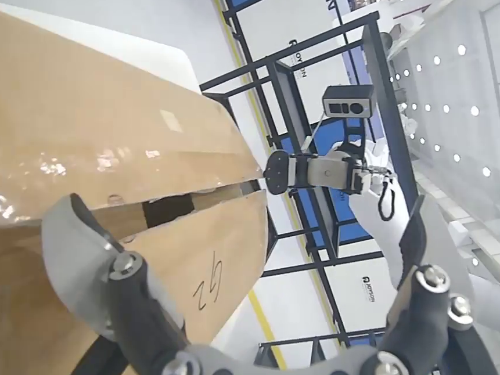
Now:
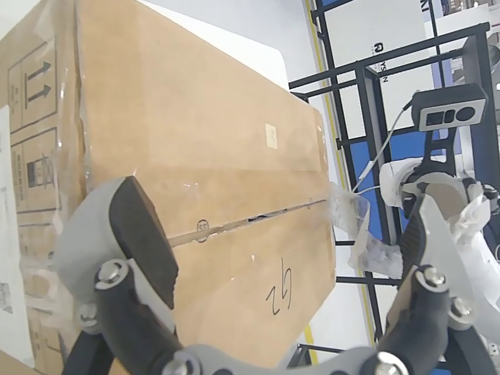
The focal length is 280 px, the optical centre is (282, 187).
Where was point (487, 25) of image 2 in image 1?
[377, 14]
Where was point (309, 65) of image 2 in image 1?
[228, 65]
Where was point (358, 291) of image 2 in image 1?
[310, 277]
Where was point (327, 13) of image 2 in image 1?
[239, 14]
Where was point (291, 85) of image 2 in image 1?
[204, 86]
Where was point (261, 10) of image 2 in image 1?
[169, 13]
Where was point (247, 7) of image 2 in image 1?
[153, 11]
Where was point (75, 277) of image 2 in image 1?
moved
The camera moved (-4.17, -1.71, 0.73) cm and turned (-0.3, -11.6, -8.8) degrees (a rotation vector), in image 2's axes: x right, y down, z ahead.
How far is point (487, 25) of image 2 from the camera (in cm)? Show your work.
Match in image 1: (377, 14)
Lens distortion: too large to triangulate
Estimated depth ≈ 69.2 cm
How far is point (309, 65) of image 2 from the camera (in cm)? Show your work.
Match in image 1: (228, 65)
Lens distortion: small
Without the rotation = (228, 65) rotated by (0.3, 11.6, 8.8) degrees = (304, 62)
Disparity in x = 304 - 309 = -5 px, too small to triangulate
Estimated depth ≈ 263.6 cm
